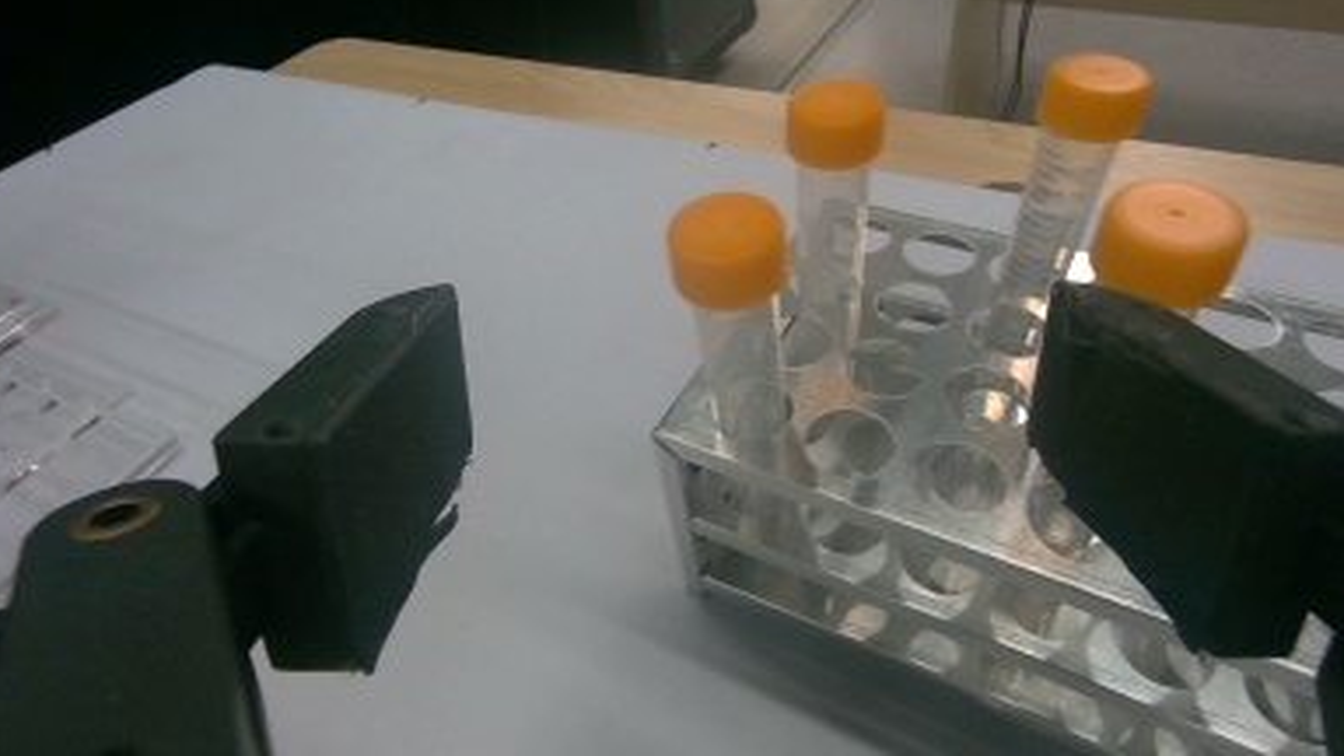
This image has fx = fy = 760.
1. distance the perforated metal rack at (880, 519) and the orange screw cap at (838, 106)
8.5 cm
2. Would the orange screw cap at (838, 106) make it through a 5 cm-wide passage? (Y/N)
Y
